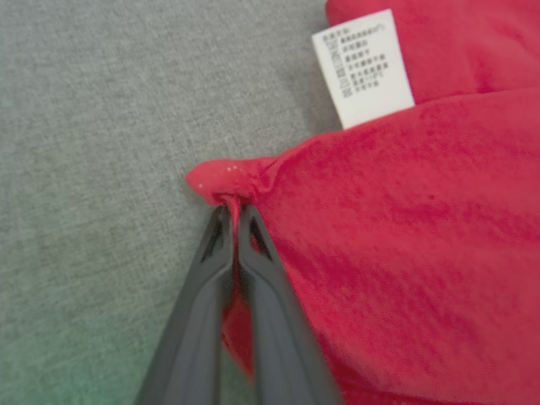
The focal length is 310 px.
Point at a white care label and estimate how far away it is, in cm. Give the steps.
Location: (357, 46)
Edge pixels: (349, 20), (381, 116)
Apparent size = √((381 - 349)² + (116 - 20)²) = 101 px
Real size ≈ 3.5 cm
Distance from the camera = focal length · real size / apparent size = 310 · 3.5 / 101 = 10.7 cm
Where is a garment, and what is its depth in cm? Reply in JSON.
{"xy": [447, 212], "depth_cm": 10.0}
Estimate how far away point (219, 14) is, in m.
0.126
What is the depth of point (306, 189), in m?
0.101
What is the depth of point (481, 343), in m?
0.088
